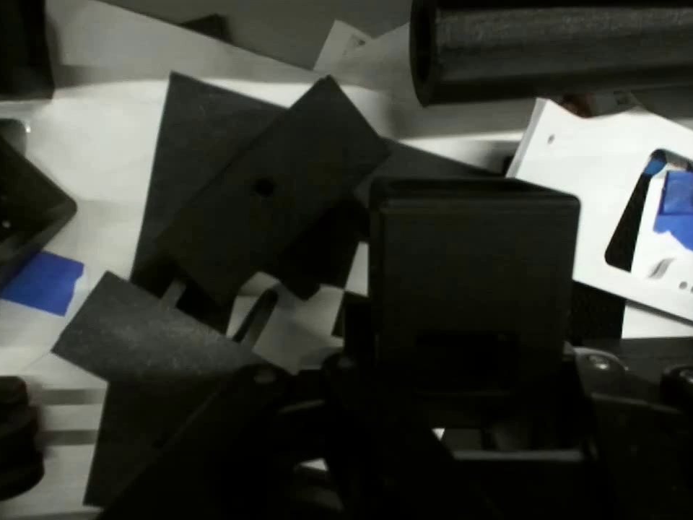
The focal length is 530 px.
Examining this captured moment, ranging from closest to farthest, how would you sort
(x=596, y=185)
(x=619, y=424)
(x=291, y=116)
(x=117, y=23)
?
1. (x=619, y=424)
2. (x=291, y=116)
3. (x=117, y=23)
4. (x=596, y=185)

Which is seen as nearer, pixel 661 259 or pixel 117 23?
pixel 117 23

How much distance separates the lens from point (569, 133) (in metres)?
0.189

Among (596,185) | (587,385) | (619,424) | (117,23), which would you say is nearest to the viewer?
(619,424)

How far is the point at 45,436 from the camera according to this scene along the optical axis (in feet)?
0.733

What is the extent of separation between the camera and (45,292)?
0.681 ft

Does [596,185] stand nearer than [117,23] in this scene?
No

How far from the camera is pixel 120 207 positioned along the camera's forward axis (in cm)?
20.1

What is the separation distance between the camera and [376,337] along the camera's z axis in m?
0.128

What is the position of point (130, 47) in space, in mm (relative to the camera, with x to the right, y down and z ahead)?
(-76, -75, 186)

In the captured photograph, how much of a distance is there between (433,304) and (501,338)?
0.062 feet

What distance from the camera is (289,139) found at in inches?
6.47

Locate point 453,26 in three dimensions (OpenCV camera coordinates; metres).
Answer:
(0.032, -0.071, 0.161)

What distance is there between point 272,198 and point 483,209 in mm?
74

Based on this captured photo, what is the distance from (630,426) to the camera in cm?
9.5

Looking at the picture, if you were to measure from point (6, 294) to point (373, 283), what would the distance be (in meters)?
0.161

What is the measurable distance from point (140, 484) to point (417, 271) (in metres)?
0.070

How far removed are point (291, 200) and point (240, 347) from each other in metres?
0.056

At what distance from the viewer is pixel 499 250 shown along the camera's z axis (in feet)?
0.395

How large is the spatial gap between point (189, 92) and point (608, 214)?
0.168m

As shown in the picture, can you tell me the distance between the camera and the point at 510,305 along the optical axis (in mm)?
124

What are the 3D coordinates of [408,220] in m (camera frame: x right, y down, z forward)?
(0.014, -0.009, 0.119)
